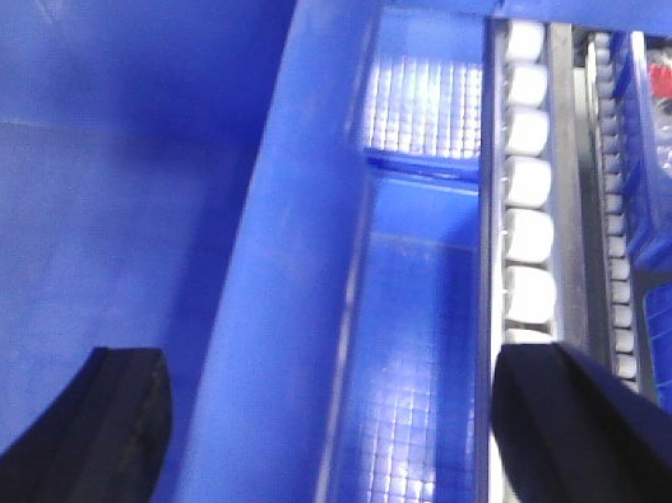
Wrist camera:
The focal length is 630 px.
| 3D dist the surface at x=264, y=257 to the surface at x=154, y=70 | 166 millimetres |
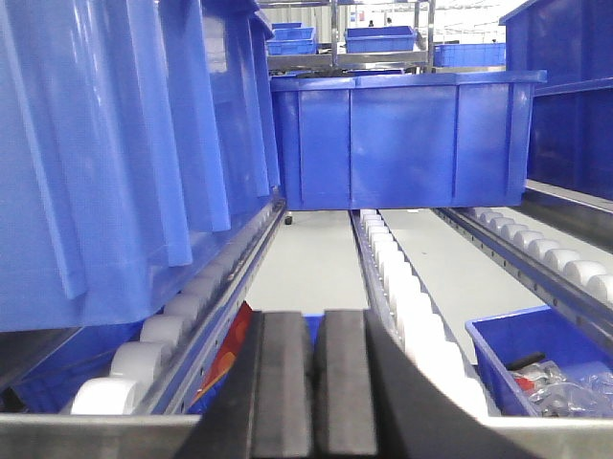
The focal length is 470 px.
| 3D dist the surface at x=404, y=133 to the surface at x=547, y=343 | 852 millimetres |
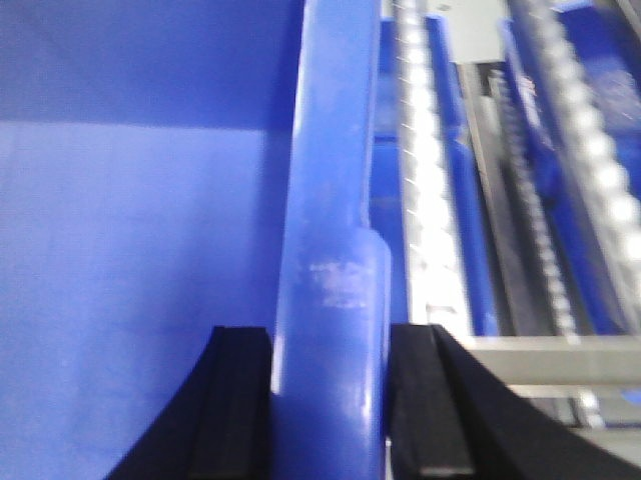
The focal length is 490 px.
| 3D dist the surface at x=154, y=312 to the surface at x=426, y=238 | 227 millimetres |
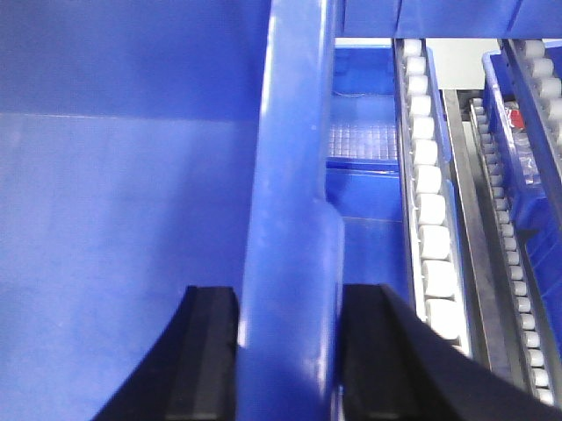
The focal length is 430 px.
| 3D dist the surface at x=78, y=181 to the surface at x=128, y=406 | 262 millimetres |
